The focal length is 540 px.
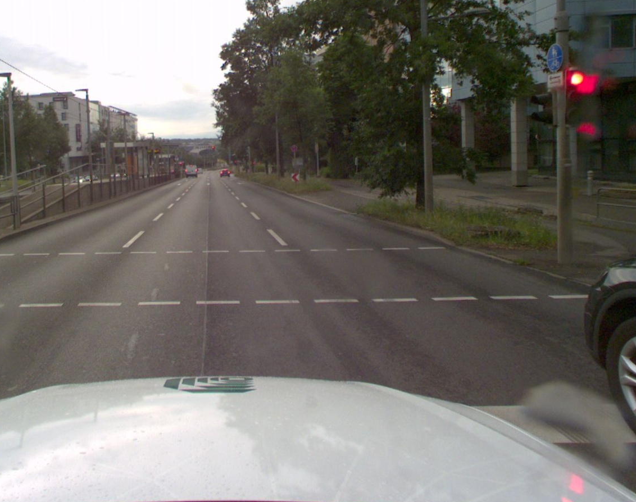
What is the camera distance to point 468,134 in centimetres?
4494

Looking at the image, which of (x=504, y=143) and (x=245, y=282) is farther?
(x=504, y=143)

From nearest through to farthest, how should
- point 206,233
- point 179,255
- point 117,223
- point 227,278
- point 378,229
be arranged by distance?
point 227,278
point 179,255
point 206,233
point 378,229
point 117,223

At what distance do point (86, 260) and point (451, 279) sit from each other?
5.83 metres

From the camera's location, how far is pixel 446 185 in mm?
39285

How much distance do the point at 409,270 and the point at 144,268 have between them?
4.09 meters

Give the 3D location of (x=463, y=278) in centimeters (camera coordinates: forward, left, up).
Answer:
(835, -190, -33)

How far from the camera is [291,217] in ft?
59.4

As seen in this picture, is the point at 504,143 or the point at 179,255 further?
the point at 504,143

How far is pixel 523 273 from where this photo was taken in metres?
8.78

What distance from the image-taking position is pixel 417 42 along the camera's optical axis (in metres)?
13.8

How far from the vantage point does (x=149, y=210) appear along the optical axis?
2102cm

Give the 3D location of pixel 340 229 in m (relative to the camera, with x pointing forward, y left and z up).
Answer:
(14.20, -0.44, 0.55)

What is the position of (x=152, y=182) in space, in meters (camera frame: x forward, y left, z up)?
(48.45, 15.50, 6.07)

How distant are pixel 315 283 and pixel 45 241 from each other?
724 cm

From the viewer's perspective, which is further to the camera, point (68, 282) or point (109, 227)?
point (109, 227)

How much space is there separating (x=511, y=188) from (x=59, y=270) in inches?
1279

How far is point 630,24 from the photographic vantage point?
119 feet

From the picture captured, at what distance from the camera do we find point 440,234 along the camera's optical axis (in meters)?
12.4

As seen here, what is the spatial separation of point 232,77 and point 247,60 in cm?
212

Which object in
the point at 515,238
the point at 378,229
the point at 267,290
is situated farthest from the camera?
the point at 378,229

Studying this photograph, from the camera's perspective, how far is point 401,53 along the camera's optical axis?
16.5m

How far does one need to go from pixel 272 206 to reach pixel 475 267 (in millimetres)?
14514
